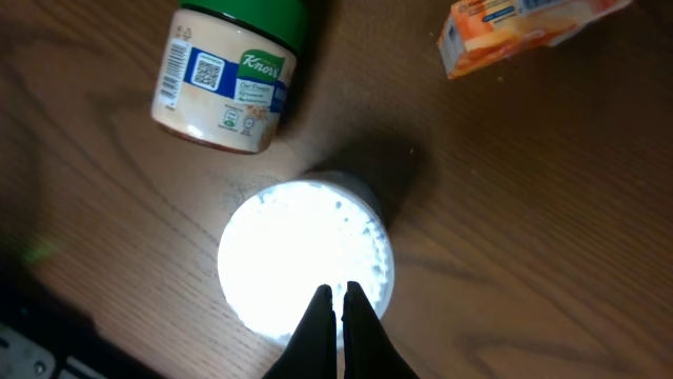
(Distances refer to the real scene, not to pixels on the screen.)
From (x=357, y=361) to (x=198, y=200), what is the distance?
20.7 cm

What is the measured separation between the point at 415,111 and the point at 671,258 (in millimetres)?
183

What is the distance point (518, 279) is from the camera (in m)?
0.223

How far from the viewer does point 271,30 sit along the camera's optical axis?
0.165m

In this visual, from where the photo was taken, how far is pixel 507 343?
9.05 inches

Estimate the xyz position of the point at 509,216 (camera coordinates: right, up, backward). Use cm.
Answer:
(11.3, -1.8, -21.8)

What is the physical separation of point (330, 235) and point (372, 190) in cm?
9.7

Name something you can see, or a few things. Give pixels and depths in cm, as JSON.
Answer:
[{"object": "small orange packet", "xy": [526, 33], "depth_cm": 15.6}, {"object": "green-lidded Knorr jar", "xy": [226, 79], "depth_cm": 16.2}, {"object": "white round tub", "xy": [305, 258], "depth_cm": 13.7}]

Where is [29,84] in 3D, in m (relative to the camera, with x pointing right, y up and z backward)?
(-0.218, 0.074, -0.243)

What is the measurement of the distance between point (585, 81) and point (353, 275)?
0.185 meters

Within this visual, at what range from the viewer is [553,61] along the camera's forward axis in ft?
0.661

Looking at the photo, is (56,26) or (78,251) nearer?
(56,26)

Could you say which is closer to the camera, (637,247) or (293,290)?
(293,290)

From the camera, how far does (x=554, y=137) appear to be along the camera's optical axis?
20.8 centimetres

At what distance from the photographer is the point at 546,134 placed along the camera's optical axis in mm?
208

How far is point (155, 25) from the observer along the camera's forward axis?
22.6 cm

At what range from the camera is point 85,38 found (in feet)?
0.764

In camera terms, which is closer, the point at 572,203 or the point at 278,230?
the point at 278,230
